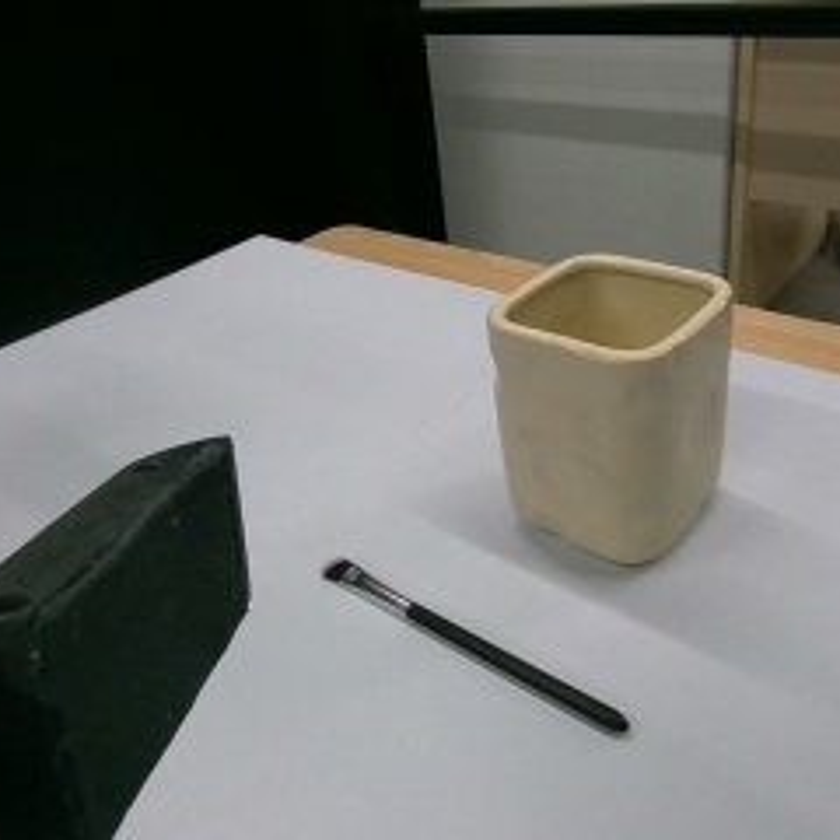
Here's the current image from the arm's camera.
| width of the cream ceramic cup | 9.3 cm. |
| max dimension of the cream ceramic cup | 13.2 cm. |
